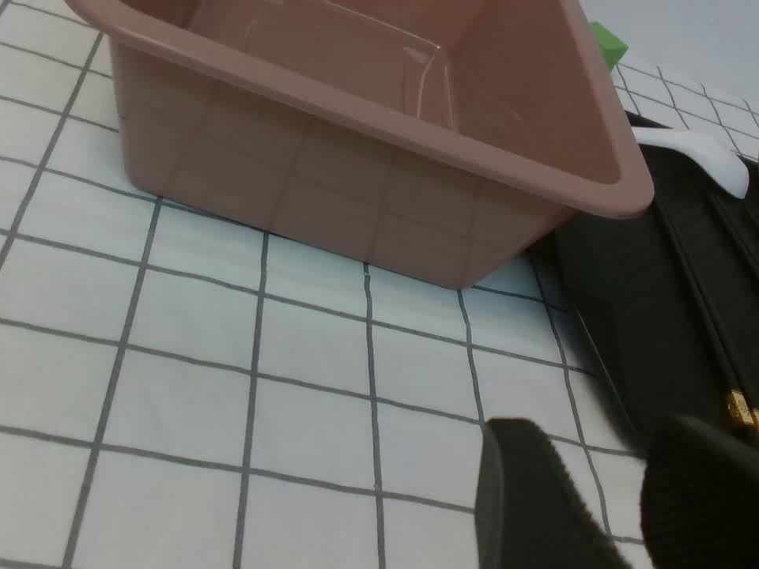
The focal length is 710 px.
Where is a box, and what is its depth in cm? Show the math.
Location: (362, 182)
Edges: (122, 145), (637, 145)
Span in the image = 637 - 122 = 515 px
Physical span ≈ 20.5 cm
Distance from the camera = focal length · physical span / span in the image = 710 · 20.5 / 515 = 28.3 cm
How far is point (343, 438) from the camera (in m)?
0.255
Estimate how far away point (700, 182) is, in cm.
49.6
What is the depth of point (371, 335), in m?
0.294
